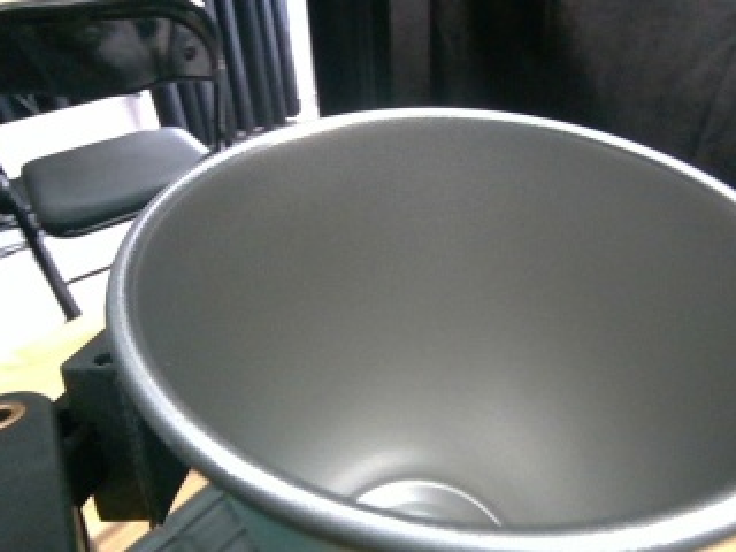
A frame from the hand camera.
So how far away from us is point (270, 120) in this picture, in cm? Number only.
234.6

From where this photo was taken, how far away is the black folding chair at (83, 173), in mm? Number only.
1060

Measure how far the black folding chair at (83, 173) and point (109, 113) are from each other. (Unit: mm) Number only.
685

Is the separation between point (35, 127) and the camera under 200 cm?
Yes.

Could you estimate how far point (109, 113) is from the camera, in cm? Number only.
162.6

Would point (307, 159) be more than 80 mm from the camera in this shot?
Yes.

